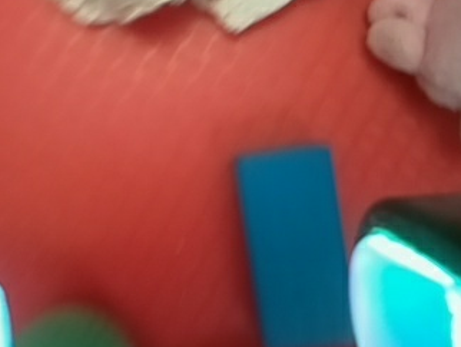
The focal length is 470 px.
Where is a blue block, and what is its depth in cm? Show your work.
Position in the image: (298, 253)
Endpoints: (251, 259), (344, 244)
Apparent span = sqrt((344 - 251)^2 + (259 - 244)^2) = 94 px
Real span: about 2.8 cm
Distance from the camera = focal length * real span / apparent span = 470 * 2.8 / 94 = 14.0 cm
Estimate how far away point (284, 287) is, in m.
0.138
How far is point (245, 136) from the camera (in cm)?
15.4
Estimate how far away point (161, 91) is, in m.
0.155
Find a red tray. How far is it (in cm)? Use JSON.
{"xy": [56, 145], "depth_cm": 15.5}
